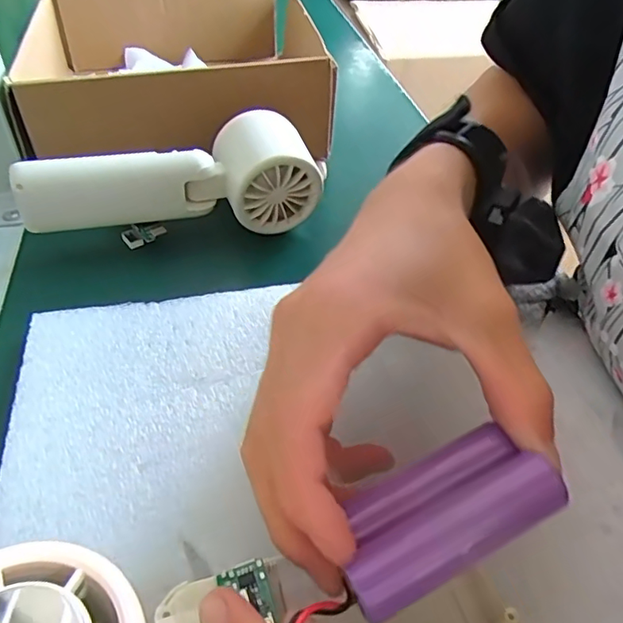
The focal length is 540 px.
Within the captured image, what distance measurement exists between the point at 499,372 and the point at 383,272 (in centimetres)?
4.7

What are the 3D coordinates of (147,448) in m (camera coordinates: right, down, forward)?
(-0.066, 0.055, 0.218)

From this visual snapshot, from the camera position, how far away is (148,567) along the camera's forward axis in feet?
0.610

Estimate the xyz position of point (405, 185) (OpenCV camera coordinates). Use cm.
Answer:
(3.8, -5.1, 21.7)

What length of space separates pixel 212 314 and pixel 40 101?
0.586 ft

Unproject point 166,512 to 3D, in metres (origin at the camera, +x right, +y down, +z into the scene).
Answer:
(-0.053, 0.074, 0.199)

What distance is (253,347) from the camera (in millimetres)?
253

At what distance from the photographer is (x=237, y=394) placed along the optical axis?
0.774ft

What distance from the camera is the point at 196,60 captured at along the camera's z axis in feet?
1.585

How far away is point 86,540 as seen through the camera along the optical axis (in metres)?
0.191

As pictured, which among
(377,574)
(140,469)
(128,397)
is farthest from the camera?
(128,397)

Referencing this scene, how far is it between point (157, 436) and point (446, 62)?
71.2 centimetres

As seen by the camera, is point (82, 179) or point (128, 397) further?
point (82, 179)

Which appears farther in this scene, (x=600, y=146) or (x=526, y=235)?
(x=526, y=235)

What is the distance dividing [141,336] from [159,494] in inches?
3.17

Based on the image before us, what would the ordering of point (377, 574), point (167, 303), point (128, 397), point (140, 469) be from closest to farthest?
1. point (377, 574)
2. point (140, 469)
3. point (128, 397)
4. point (167, 303)

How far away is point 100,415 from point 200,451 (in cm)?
4.6

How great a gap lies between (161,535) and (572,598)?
0.455 ft

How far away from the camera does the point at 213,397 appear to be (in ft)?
0.773

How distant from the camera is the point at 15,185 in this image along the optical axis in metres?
0.273

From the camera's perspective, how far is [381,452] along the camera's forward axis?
204 millimetres

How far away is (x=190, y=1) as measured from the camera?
480 mm

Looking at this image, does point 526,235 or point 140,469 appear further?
point 526,235
